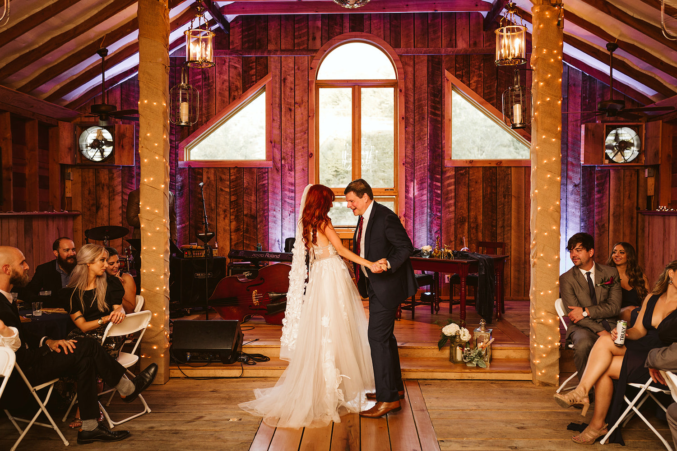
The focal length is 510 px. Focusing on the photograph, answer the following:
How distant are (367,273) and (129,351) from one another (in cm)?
255

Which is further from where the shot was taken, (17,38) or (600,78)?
(600,78)

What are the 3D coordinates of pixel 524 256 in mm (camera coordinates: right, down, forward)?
(2976, 495, 8250)

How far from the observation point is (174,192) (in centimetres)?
830

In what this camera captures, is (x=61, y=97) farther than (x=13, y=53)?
Yes

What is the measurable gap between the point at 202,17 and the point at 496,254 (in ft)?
17.5

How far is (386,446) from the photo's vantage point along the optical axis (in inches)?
136

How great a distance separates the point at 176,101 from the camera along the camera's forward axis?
8.23m

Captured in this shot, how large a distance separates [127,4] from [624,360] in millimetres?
6423

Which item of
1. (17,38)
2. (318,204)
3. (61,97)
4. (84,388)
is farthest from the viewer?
(61,97)

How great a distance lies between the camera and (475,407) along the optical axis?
4199 mm

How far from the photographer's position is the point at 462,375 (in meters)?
4.95

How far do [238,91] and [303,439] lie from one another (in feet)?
20.1

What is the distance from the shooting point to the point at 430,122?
8.28 metres

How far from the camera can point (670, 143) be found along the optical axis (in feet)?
25.0

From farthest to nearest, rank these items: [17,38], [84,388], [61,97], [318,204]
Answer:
[61,97] > [17,38] > [318,204] > [84,388]

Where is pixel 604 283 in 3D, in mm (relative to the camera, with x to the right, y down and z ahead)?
(2290, 504, 4438)

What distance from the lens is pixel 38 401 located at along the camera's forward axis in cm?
338

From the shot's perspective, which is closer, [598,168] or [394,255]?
[394,255]

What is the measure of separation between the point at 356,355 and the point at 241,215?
4615 mm

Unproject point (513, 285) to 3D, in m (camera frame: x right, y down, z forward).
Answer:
(2.82, 0.97, 8.30)

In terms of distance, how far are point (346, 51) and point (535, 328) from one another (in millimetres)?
5471

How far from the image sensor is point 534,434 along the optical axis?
367cm
